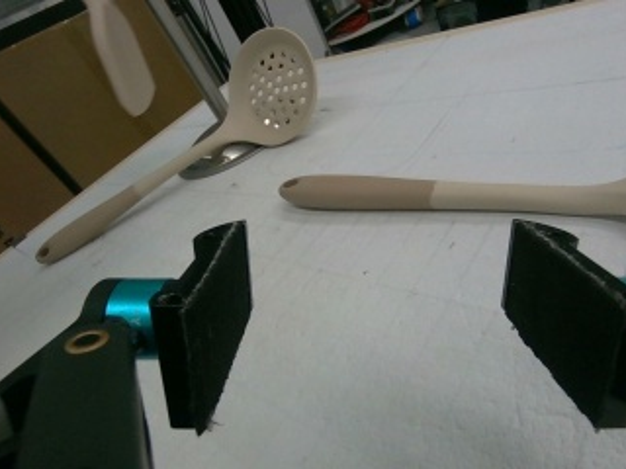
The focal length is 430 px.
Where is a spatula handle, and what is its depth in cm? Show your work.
Pixel: (329, 192)
Opposite edges: (280, 191), (607, 198)
Apparent size = sqrt((607 - 280)^2 + (198 - 191)^2) = 327 px
Physical size: about 18.3 cm
Distance from the camera = focal length * physical size / apparent size = 430 * 18.3 / 327 = 24.1 cm
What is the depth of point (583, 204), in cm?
17.8
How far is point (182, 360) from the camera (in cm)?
7.1
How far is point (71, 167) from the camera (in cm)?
175.1
